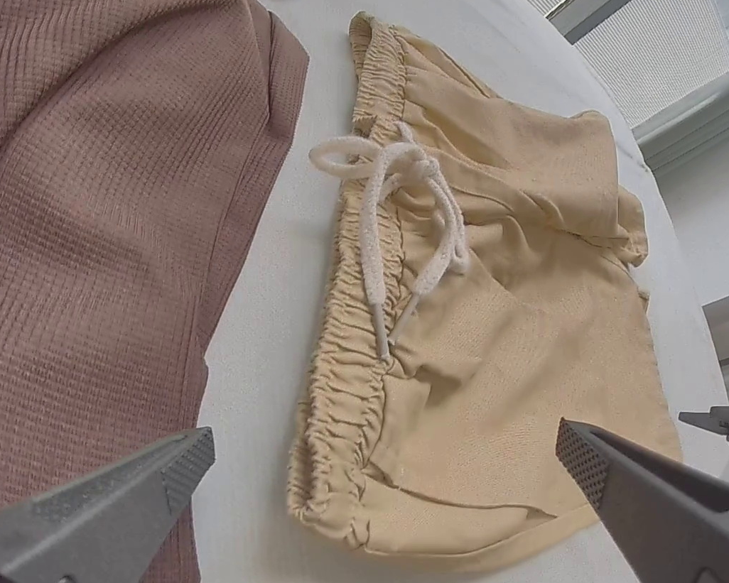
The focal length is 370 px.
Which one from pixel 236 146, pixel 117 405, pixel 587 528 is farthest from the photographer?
pixel 587 528

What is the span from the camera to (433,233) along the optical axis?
176 mm

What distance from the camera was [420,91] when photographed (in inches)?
8.31

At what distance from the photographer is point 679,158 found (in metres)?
1.486

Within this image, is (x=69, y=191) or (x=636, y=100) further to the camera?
(x=636, y=100)

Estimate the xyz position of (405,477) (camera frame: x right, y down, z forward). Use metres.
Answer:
(0.016, 0.077, 0.144)

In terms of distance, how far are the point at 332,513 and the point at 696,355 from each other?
87.7 centimetres

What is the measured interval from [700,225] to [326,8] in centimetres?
220.0

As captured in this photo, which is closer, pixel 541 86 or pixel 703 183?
pixel 541 86

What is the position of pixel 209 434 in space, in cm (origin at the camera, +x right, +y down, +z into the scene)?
(-4.1, 3.9, 9.3)

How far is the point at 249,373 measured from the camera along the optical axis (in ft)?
0.457

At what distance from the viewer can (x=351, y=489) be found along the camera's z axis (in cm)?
11.6

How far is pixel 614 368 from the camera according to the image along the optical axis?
1.060 ft

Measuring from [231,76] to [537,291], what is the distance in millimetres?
248

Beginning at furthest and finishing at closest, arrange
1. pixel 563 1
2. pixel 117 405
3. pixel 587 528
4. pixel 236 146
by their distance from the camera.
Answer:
pixel 563 1 > pixel 587 528 > pixel 236 146 > pixel 117 405

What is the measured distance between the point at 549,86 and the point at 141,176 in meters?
0.647

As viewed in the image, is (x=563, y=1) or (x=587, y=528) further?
(x=563, y=1)

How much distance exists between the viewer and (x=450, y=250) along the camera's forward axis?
16.8 centimetres

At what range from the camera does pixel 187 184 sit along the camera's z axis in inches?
5.36

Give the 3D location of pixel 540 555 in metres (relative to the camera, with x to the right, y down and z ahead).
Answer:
(0.106, 0.167, 0.190)

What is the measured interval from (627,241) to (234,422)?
0.421 meters

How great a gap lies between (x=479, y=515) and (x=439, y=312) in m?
0.098

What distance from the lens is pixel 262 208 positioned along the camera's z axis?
0.165 metres
